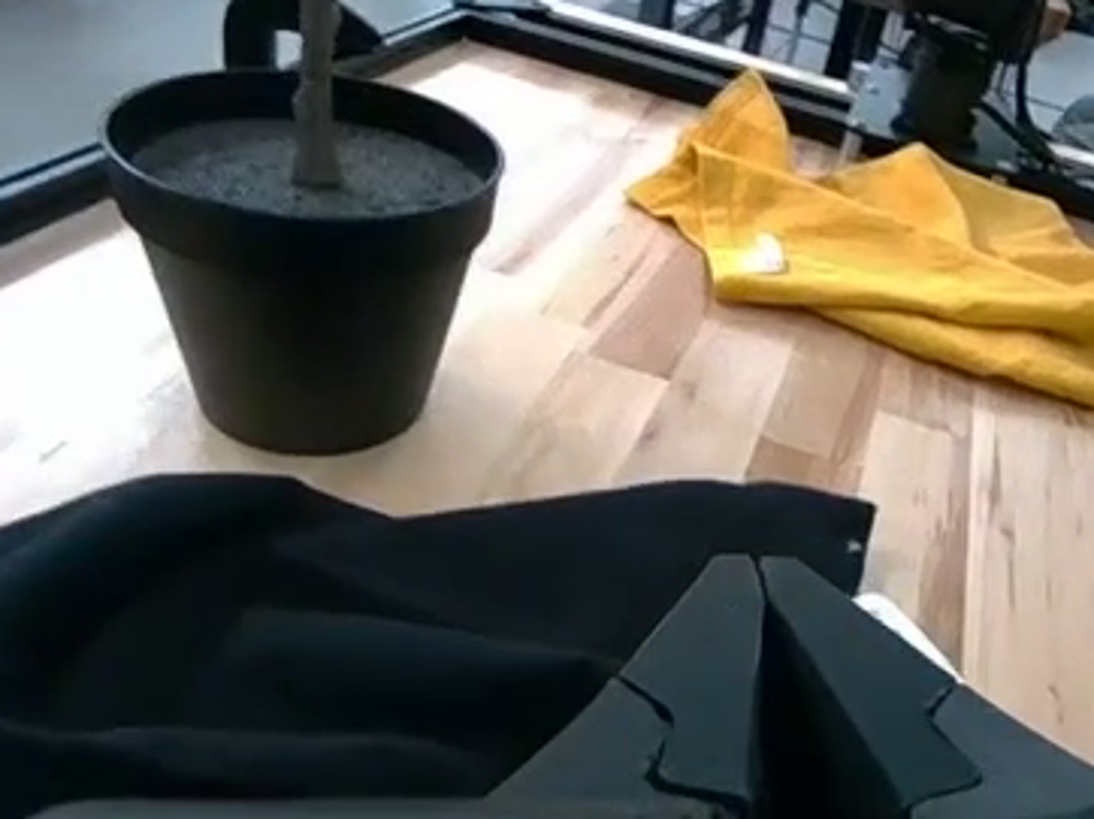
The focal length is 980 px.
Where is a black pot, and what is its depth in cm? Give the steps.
Pixel: (309, 297)
Opposite edges: (146, 248), (461, 281)
Span in pixels = √((461 - 146)² + (281 - 248)²) = 317 px
Actual span ≈ 9.2 cm
Distance = focal length × actual span / span in pixels = 980 × 9.2 / 317 = 28.4 cm
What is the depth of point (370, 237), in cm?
27.8
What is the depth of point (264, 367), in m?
0.306
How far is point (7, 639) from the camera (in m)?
0.196
